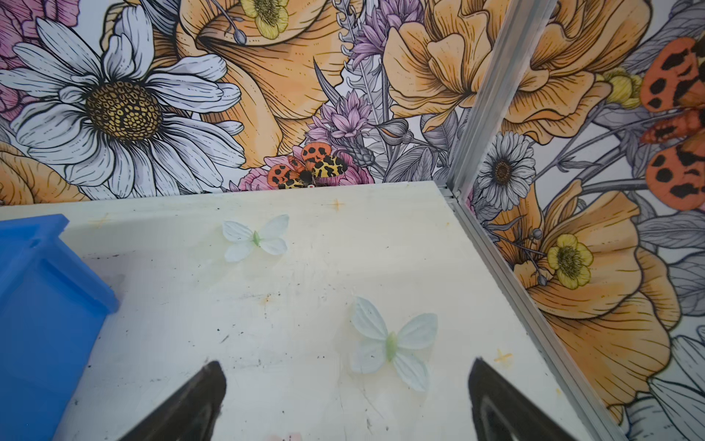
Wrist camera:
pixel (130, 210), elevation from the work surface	0.000 m
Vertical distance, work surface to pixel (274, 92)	0.144 m
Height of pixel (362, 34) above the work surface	0.211 m
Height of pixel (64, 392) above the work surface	0.015 m
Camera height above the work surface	0.279 m
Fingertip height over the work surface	0.177 m
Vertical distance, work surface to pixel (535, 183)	0.077 m
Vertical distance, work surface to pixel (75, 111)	0.125 m
